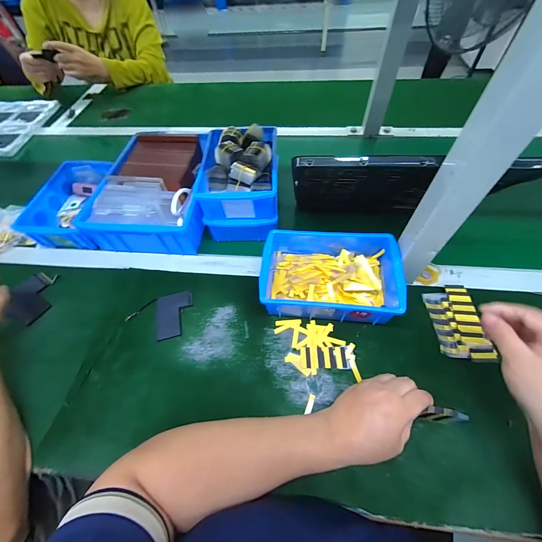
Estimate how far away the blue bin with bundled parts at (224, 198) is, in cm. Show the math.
Edges: (217, 128), (216, 223)
Physical span ~ 17.3 cm
Apparent span = sqrt((217 - 216)**2 + (223 - 128)**2) = 95 px
Focal length ~ 260 px
Depth = focal length * physical span / apparent span = 260 * 17.3 / 95 = 47.3 cm
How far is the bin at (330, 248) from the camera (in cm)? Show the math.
Edges: (258, 276), (405, 281)
Physical span ~ 23.3 cm
Apparent span = sqrt((405 - 258)**2 + (281 - 276)**2) = 147 px
Depth = focal length * physical span / apparent span = 260 * 23.3 / 147 = 41.2 cm
